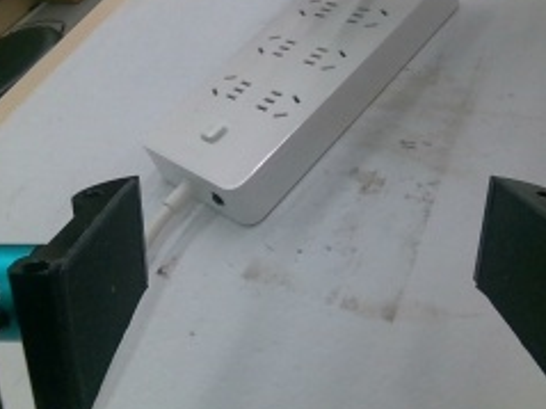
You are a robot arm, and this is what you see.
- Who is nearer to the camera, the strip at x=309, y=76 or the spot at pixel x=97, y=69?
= strip at x=309, y=76
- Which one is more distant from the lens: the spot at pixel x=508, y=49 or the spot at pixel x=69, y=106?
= spot at pixel x=69, y=106
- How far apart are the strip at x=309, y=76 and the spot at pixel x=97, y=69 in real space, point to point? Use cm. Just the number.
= 23.2
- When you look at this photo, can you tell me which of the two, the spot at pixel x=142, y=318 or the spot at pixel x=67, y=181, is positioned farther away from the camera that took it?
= spot at pixel x=67, y=181
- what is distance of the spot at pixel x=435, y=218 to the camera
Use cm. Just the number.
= 23.0
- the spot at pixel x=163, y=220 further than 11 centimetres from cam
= Yes.
